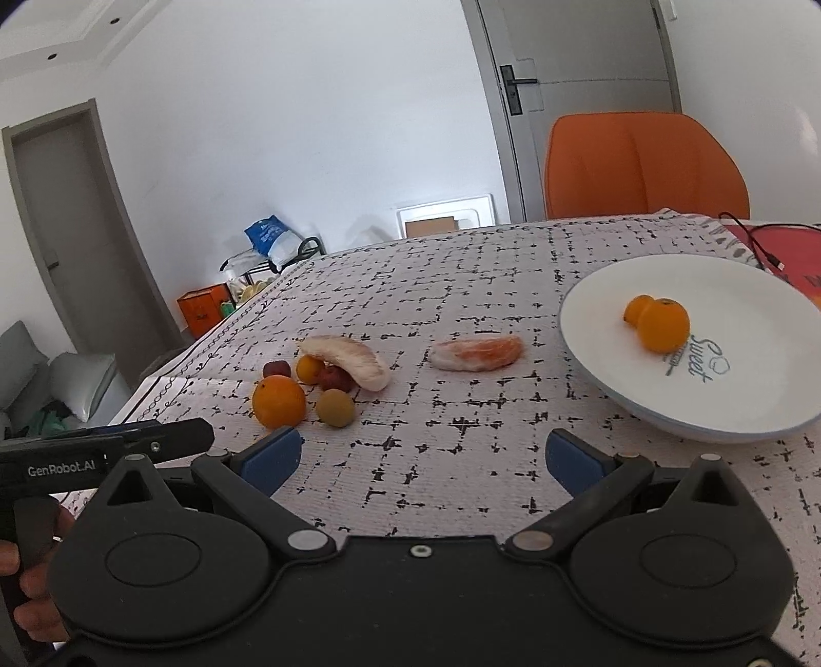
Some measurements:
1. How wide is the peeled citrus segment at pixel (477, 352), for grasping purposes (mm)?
26 millimeters
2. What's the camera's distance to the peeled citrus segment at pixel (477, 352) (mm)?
262 millimeters
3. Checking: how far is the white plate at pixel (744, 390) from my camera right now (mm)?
172 millimeters
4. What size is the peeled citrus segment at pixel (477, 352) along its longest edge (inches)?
2.8 inches
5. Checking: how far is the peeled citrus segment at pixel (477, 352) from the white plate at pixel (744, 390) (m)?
0.185 meters
